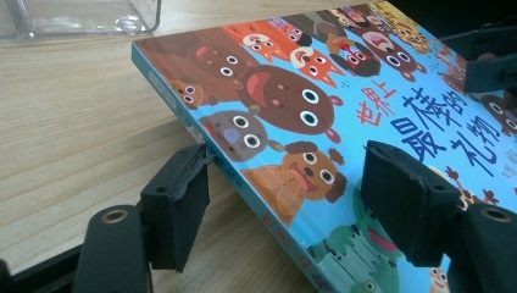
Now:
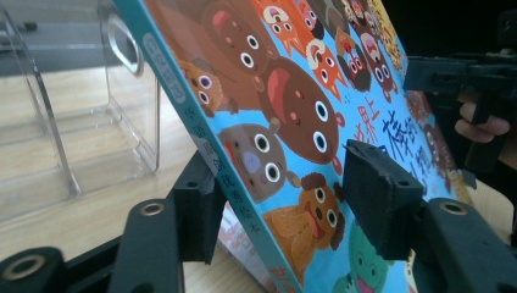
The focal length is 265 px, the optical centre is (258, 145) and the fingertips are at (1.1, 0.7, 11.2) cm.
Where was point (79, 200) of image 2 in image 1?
[35, 46]
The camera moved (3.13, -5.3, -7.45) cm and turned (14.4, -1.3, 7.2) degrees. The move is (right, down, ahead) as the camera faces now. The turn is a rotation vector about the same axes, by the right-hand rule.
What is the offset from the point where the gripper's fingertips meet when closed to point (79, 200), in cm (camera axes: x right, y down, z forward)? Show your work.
Match in image 1: (35, 46)
Lens distortion: small
With the camera's turn undone = (35, 46) rotated by (-14.4, 1.3, -7.2) degrees = (49, 144)
Disparity in y = 144 − 200 = -56 px
Pixels from centre = 144 − 145 = -1 px
Depth = (focal length × move down − pixels from centre × move ahead) ÷ disparity = (265 × (-5.3) − (-1) × (-7.45)) ÷ (-56) = (-1404.5 − 7.45) ÷ (-56) = -1411.95 ÷ (-56) = 25.2 cm
Right of the camera ≈ -17.2 cm
Down from the camera ≈ 5.3 cm
Offset = (right, down, depth) − fingertips = (-17.2, 5.3, 25.2) − (1.1, 0.7, 11.2) = (-18.3, 4.6, 14.0) cm
Between the fingers? no
